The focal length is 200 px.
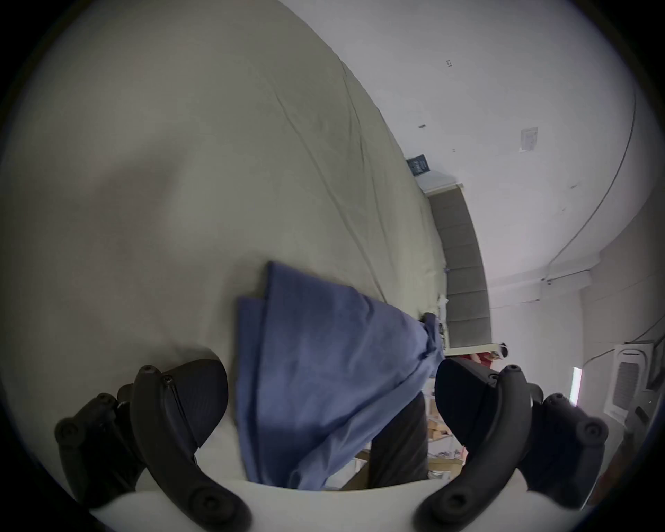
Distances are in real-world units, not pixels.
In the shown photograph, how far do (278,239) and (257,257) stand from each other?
21 mm

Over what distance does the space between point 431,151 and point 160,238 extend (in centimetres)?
143.3

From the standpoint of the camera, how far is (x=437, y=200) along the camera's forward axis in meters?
1.297

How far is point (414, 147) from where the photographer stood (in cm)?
103.9

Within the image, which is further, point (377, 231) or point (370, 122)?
point (370, 122)

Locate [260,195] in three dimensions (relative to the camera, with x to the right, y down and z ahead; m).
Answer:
(-0.045, -0.045, 0.113)

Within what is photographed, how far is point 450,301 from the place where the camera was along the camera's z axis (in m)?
1.104

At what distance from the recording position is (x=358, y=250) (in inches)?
8.31

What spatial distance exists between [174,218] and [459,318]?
1345 millimetres

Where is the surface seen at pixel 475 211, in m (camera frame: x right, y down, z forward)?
(1.443, -0.567, 1.610)

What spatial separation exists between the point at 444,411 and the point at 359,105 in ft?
1.914

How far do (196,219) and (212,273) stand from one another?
0.028 meters

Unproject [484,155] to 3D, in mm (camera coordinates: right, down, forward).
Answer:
(1069, -787, 971)

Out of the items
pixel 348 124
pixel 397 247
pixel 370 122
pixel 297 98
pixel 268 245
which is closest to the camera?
pixel 268 245

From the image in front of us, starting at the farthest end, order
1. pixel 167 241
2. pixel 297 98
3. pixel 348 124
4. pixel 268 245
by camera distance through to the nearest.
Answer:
pixel 348 124 > pixel 297 98 > pixel 268 245 > pixel 167 241

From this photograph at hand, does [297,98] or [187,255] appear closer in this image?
[187,255]

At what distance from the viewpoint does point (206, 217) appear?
0.083 m

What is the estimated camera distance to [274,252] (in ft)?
0.383

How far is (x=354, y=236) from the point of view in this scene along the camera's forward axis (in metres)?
0.210

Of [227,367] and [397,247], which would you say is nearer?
[227,367]

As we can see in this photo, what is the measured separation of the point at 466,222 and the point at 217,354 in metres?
1.485

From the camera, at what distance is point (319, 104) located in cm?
20.2

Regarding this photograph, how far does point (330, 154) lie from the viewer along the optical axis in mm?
199
